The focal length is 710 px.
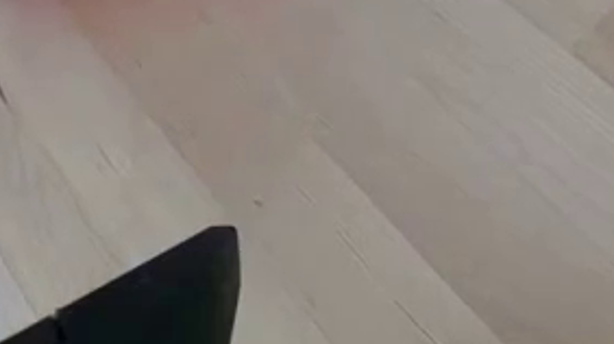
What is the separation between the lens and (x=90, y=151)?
33.2 cm

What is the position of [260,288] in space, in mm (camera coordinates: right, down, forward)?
(-17, 45, 283)

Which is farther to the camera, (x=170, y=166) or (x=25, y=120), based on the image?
(x=25, y=120)

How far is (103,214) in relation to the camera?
1.051ft

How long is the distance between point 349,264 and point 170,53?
13.0 centimetres

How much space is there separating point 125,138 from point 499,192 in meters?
0.17

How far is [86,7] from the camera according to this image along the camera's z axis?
13.91 inches

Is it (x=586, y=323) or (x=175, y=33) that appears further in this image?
(x=175, y=33)

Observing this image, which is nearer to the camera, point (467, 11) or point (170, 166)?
point (467, 11)

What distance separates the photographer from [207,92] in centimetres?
31.4

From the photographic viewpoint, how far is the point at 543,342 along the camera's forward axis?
236 millimetres

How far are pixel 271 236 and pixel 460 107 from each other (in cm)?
9.0

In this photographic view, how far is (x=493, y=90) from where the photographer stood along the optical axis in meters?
0.26

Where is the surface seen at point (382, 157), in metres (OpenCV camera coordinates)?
(0.030, -0.006, 0.275)

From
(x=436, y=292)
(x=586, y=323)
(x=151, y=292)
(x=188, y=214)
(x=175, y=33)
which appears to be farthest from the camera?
(x=175, y=33)

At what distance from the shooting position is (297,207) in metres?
0.28

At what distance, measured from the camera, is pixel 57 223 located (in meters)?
0.33

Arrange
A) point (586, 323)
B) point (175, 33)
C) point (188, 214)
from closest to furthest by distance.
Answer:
point (586, 323)
point (188, 214)
point (175, 33)

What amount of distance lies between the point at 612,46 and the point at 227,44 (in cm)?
16.2

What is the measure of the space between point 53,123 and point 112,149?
3.8cm

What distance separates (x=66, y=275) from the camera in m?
0.32

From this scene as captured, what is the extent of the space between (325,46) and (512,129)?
87 millimetres

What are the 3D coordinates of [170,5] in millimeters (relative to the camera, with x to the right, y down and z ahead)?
(-62, -77, 333)
